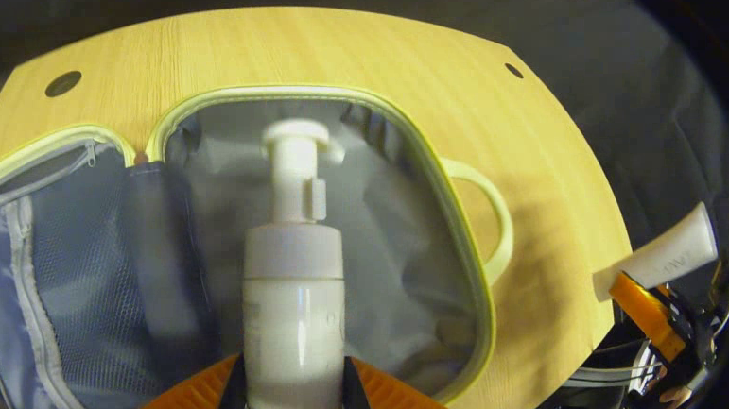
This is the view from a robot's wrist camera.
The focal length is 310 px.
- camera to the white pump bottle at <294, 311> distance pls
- It's roughly 10.9 cm from the lens.
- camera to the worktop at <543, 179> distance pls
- It's roughly 46.8 cm from the lens.
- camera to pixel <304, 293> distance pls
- It's roughly 11.2 cm from the lens.
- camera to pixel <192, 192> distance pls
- It's roughly 22.6 cm from the lens.
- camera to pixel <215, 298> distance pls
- It's roughly 19.4 cm from the lens.
